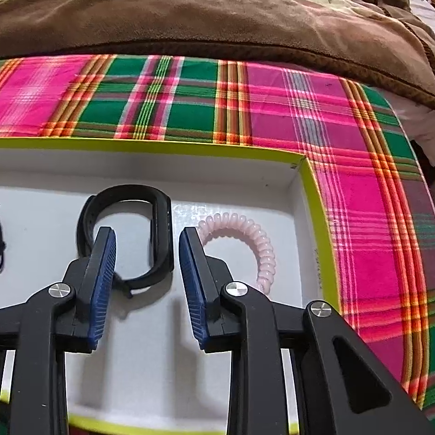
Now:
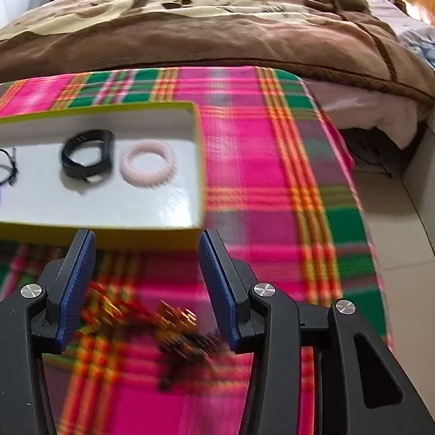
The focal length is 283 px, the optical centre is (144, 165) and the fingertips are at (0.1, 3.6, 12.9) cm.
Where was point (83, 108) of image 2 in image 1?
[110, 134]
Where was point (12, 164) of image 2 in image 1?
out of view
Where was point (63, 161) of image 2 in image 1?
[82, 243]
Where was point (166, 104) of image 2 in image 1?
[254, 150]
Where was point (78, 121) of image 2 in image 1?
[103, 160]
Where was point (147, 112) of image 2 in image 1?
[221, 160]
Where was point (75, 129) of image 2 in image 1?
[97, 172]
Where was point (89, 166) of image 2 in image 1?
[135, 279]
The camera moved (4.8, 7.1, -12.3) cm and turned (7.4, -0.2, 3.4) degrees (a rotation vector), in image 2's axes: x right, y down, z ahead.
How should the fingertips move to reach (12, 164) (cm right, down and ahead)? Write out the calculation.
Same point in image 1: out of view, so can't triangulate
Depth by eye ~ 27.7 cm
Right of the camera ~ -14.0 cm
Down from the camera ~ -0.1 cm
Offset = (right, down, depth) - fingertips = (-14.0, -0.1, 27.7) - (0.1, 3.6, 12.9) = (-14.1, -3.7, 14.8) cm
Between the fingers? no
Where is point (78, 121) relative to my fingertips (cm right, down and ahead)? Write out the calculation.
Same point in image 1: (103, 160)
Lens distortion: small
Without the rotation = (103, 160) rotated by (-7.4, 0.2, -3.4) degrees = (105, 199)
Shift in y = 199 - 121 = 78 px
Pixels from centre = 199 - 165 = 34 px
Depth = (focal length * move down - pixels from centre * move ahead) / shift = (283 * 7.1 - 34 * (-12.3)) / 78 = (2009.3 - (-418.2)) / 78 = 2427.5 / 78 = 31.1 cm
Right of the camera ~ -7.4 cm
Down from the camera ~ -5.0 cm
Offset = (right, down, depth) - fingertips = (-7.4, -5.0, 31.1) - (0.1, 3.6, 12.9) = (-7.5, -8.6, 18.2) cm
Between the fingers? no
